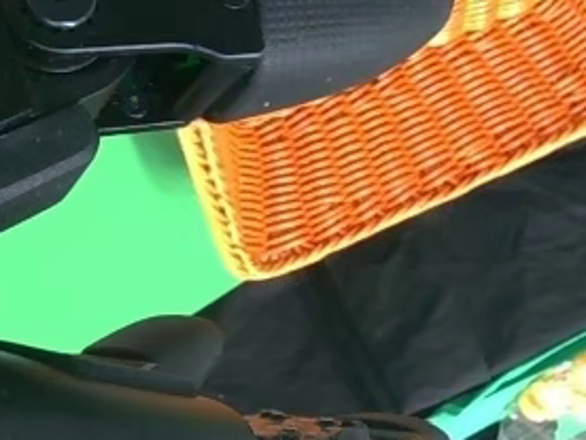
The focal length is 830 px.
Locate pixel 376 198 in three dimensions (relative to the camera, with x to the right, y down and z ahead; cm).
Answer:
(4.8, -1.2, 48.1)

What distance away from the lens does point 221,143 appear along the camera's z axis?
0.424 meters

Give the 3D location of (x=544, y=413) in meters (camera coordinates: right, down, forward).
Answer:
(0.306, 0.237, 1.012)

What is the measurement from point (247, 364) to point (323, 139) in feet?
1.657

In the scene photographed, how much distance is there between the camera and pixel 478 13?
1.647 feet

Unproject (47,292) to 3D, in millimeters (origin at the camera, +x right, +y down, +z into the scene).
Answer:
(-155, 46, 513)

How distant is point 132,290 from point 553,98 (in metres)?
0.298

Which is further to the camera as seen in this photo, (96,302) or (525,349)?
(525,349)

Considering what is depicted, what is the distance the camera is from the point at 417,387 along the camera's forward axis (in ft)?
3.036

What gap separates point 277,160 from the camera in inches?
18.90

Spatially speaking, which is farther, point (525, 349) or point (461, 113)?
point (525, 349)

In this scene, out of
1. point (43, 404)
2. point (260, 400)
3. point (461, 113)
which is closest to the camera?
point (43, 404)

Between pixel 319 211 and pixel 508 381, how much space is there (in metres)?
0.571

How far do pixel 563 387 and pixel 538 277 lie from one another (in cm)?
13.8

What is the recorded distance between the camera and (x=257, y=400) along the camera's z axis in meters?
0.922

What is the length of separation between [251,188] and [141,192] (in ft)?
0.231

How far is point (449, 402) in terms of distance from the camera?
0.940 meters

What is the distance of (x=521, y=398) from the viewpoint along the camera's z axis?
100.7cm

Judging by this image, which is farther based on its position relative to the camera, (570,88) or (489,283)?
(489,283)

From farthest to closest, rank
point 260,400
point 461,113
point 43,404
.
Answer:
point 260,400 → point 461,113 → point 43,404

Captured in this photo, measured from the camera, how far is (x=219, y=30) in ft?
0.294

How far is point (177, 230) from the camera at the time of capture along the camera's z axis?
0.535 metres

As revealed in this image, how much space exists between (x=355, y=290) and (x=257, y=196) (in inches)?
20.35
